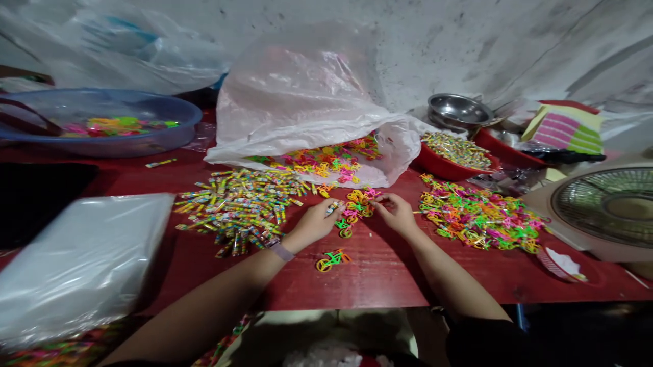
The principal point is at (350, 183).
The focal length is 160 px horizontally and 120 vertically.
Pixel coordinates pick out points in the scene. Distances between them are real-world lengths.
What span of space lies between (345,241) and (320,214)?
0.461 feet

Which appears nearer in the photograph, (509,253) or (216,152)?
(216,152)

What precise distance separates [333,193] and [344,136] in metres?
0.229

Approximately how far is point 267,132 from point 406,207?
0.416 metres

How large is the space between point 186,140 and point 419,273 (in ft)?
2.804

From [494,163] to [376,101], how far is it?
79.5 cm

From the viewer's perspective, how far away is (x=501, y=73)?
0.901 meters

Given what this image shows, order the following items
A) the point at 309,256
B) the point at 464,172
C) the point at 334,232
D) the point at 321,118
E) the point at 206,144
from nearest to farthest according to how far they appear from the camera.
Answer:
1. the point at 309,256
2. the point at 334,232
3. the point at 321,118
4. the point at 206,144
5. the point at 464,172

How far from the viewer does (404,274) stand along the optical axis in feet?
1.200

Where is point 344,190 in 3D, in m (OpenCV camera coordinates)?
(-0.019, 0.029, 0.517)

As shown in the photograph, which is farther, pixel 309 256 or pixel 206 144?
pixel 206 144

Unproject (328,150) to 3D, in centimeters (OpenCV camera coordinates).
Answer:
(-8.4, -16.7, 61.6)

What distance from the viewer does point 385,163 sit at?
67.9 cm

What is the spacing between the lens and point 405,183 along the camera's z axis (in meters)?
0.621

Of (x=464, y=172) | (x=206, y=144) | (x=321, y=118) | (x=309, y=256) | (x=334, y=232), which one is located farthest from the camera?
(x=464, y=172)

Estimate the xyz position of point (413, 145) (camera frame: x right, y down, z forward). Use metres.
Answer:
(0.202, -0.160, 0.513)

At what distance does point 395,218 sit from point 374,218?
13.2 cm

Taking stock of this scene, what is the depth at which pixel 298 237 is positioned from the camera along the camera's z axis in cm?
28.2

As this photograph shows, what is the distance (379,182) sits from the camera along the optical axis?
1.936 ft

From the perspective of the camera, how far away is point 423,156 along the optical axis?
702 mm

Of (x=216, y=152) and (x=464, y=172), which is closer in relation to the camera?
(x=216, y=152)

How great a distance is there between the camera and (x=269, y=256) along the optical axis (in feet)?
0.848

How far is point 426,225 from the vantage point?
1.620 ft
